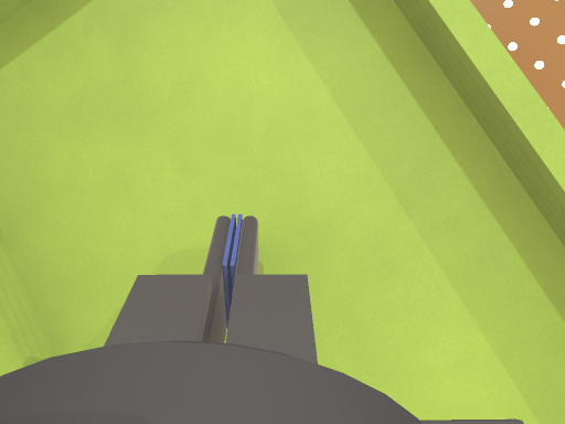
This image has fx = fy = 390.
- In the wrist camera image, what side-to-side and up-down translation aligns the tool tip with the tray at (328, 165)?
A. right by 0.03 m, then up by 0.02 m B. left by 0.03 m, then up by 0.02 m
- A
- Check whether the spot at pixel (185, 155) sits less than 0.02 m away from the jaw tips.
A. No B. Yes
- A
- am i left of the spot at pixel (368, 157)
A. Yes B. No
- A
